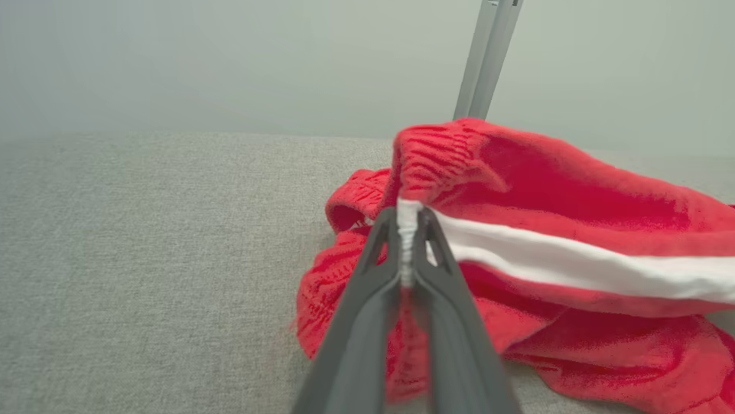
<question>What distance is there between the spot at pixel (328,155) and the spot at pixel (502,110)?
[A] 13.4 cm
[B] 26.1 cm
[C] 50.8 cm</question>
<answer>C</answer>
<question>How far does the camera sit from the spot at pixel (729,53)?
[A] 48.1 cm
[B] 69.6 cm</question>
<answer>B</answer>
<question>How far does the camera sit from the spot at pixel (328,155)?
[A] 24.2 cm
[B] 17.3 cm
[C] 47.5 cm
[D] 33.9 cm</question>
<answer>D</answer>
<question>What's the z-distance of the spot at pixel (559,86) from the camera?
[A] 47.7 cm
[B] 149.0 cm
[C] 102.0 cm
[D] 69.8 cm</question>
<answer>D</answer>
